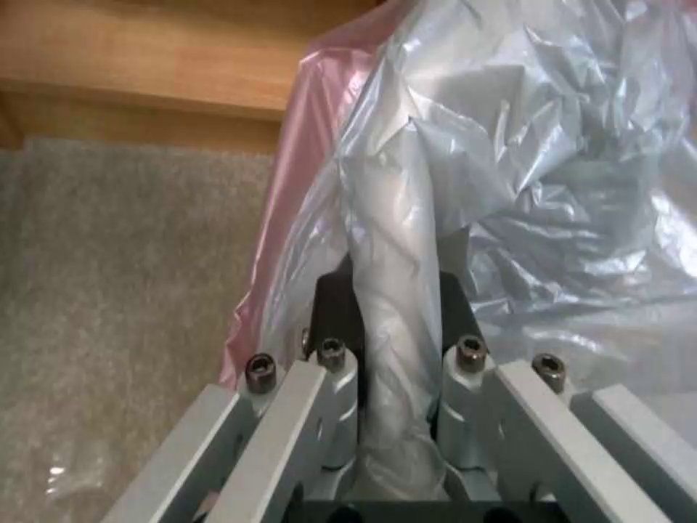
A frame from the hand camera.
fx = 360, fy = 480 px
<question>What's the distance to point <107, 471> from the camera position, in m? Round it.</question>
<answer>0.28</answer>
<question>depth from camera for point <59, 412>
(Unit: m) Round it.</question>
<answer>0.28</answer>
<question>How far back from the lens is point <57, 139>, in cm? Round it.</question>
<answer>35</answer>
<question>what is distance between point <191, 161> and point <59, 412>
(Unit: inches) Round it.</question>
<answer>8</answer>
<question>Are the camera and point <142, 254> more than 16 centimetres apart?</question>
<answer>Yes</answer>
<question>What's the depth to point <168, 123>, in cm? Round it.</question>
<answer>35</answer>
